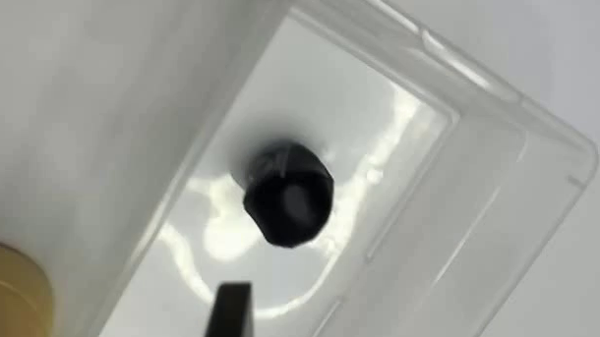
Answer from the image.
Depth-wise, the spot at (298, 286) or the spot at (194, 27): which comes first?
the spot at (194, 27)
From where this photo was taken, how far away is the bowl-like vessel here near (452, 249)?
about 490 millimetres
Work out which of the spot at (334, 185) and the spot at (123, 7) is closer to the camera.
the spot at (123, 7)
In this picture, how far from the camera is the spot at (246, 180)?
about 484 millimetres
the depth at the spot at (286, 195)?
about 438 millimetres
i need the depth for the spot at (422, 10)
about 473 millimetres
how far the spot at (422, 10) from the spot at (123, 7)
about 187 millimetres
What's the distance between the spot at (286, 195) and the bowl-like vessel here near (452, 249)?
about 130 millimetres
